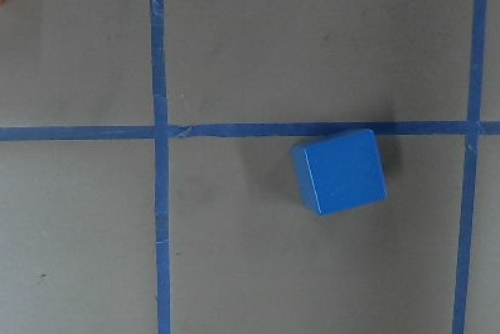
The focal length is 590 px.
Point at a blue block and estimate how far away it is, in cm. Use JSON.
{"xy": [339, 169], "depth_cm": 40.1}
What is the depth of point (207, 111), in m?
0.441
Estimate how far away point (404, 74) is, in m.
0.440
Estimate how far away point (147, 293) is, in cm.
46.5
